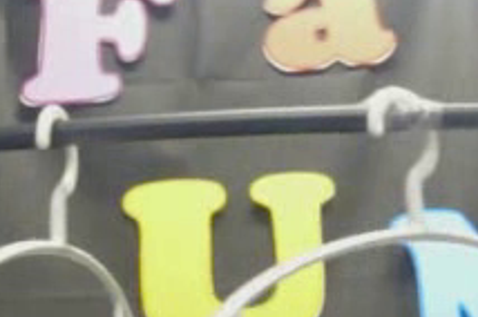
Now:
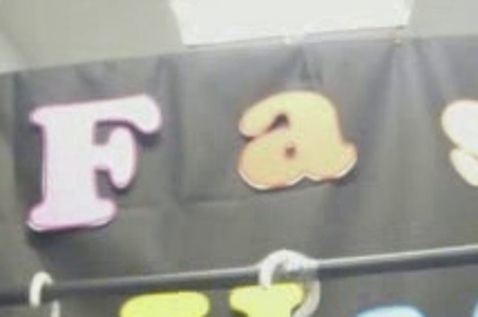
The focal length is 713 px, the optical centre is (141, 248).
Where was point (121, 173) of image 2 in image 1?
[130, 45]
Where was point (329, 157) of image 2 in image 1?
[365, 42]
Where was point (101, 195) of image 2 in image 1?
[106, 69]
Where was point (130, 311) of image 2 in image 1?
[135, 199]
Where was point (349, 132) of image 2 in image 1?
[387, 19]
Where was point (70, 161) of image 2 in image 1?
[71, 32]
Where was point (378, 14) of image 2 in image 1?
out of view
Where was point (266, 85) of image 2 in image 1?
out of view
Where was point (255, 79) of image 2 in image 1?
out of view
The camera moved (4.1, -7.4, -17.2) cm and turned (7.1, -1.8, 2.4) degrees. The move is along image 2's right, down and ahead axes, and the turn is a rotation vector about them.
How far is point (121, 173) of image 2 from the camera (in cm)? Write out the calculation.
In image 1: (130, 45)
Lens distortion: too large to triangulate
Estimated depth ≈ 141.2 cm
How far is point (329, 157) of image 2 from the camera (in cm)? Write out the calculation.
In image 1: (365, 42)
Lens distortion: too large to triangulate
Estimated depth ≈ 136.2 cm
